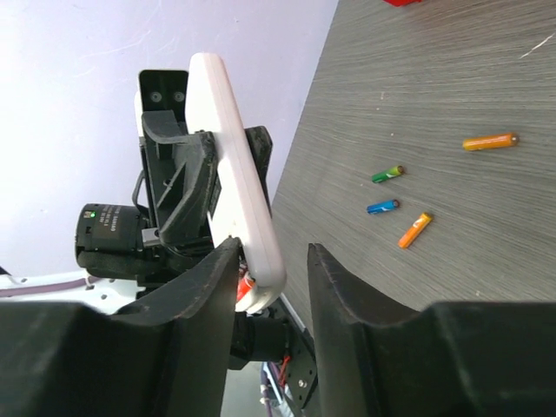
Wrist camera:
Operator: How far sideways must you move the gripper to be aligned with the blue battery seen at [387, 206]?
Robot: right by 11.8 centimetres
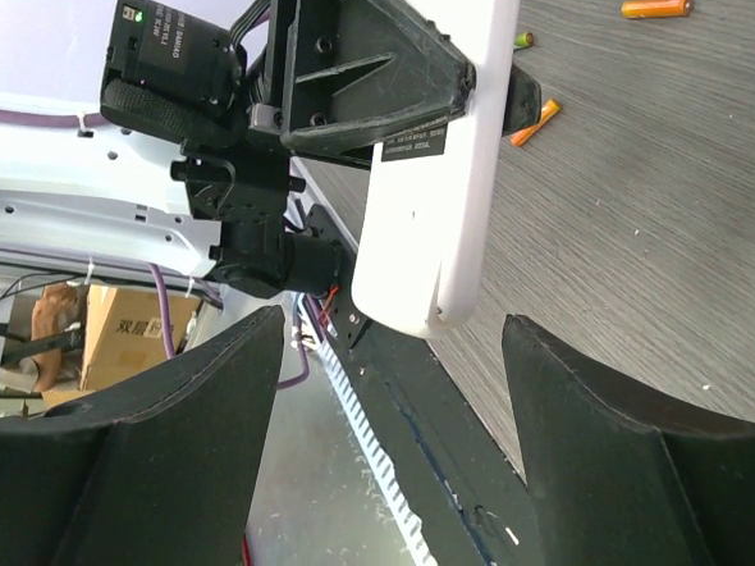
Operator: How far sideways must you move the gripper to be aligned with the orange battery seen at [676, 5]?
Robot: right by 16.5 centimetres
